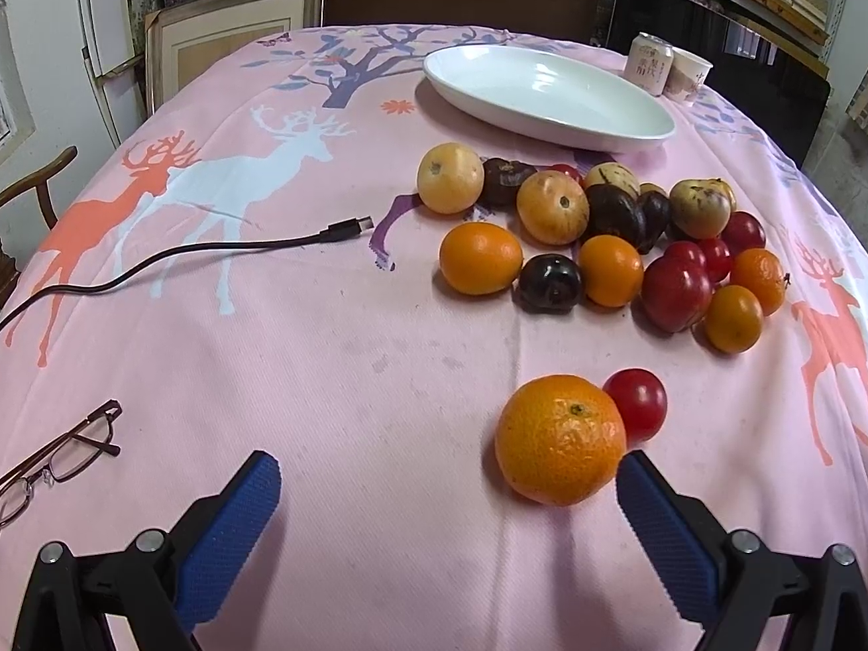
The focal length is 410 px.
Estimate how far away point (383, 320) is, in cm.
18.9
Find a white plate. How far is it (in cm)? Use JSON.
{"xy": [550, 98], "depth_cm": 37.0}
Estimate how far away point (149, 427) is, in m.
0.14
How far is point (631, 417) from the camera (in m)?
0.15
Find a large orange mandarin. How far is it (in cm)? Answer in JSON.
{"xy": [560, 433], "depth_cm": 12.3}
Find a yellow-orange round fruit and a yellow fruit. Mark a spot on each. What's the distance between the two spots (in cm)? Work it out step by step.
Yellow-orange round fruit: pixel (480, 256), depth ≈ 18.4 cm
Yellow fruit: pixel (612, 268), depth ≈ 18.7 cm
Difference in the image plane ≈ 6.6 cm
Depth difference = 18.7 - 18.4 = 0.3 cm
Total distance = √(difference in the image plane² + depth difference²) = √(6.6² + 0.3²) = 6.6 cm
